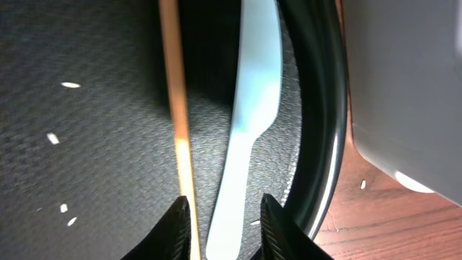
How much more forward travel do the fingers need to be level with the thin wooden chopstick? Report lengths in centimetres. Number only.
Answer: 4.8
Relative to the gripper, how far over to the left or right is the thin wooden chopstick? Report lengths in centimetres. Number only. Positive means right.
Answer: -2.8
